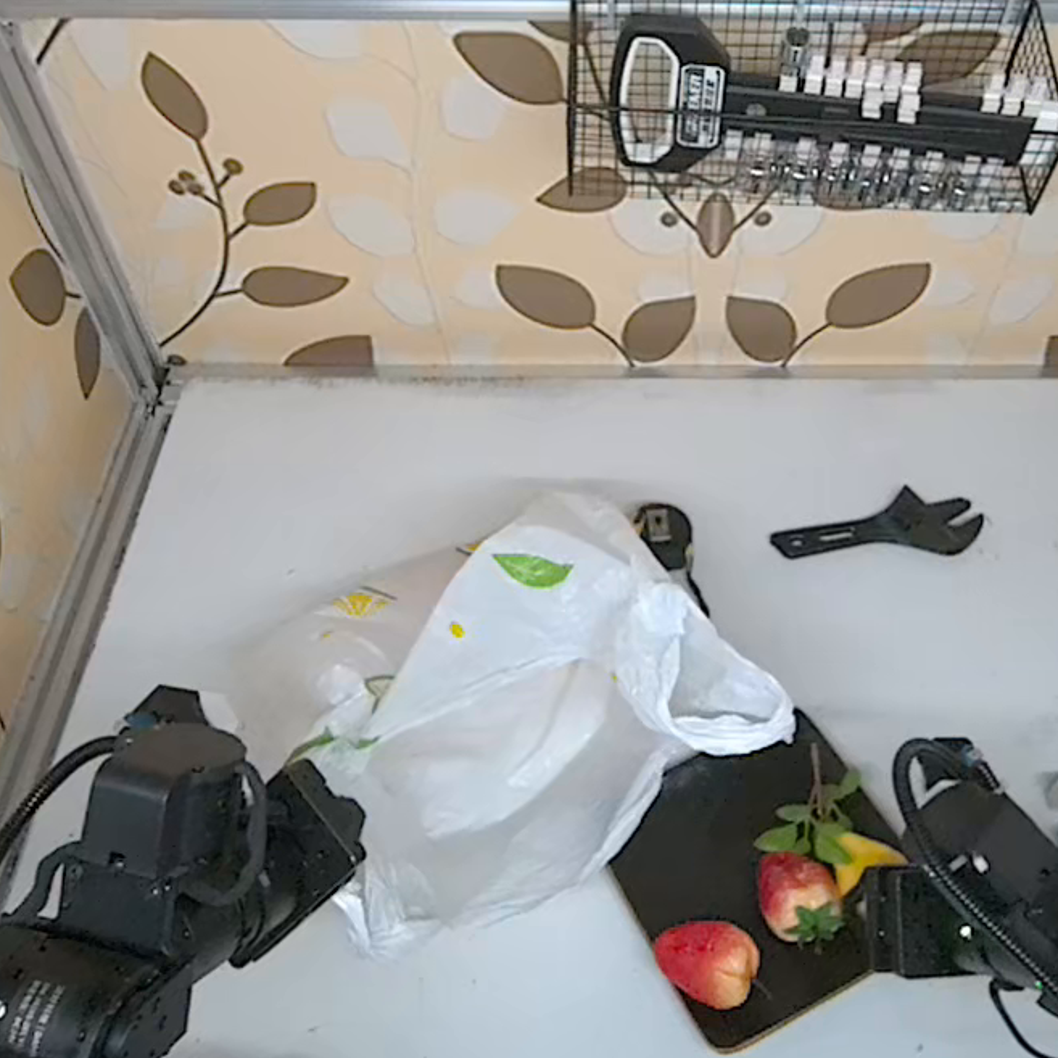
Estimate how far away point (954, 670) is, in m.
1.08
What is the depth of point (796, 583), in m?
1.07
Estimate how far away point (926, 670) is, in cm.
108.4
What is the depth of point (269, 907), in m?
0.59
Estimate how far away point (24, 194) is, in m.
1.06
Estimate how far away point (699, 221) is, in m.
1.13
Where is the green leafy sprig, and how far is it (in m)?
(818, 825), 0.858 m
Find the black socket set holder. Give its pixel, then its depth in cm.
(678, 94), 85.5 cm
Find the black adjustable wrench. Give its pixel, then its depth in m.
(944, 527), 1.095 m
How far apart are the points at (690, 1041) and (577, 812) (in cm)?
17.6
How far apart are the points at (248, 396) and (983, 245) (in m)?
0.75
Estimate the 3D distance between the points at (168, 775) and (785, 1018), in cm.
49.3
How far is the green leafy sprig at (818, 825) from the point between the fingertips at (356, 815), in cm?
33.3
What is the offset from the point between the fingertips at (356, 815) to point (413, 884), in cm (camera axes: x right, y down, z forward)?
2.4, 6.0, 5.4
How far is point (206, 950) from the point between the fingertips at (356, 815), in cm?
18.4
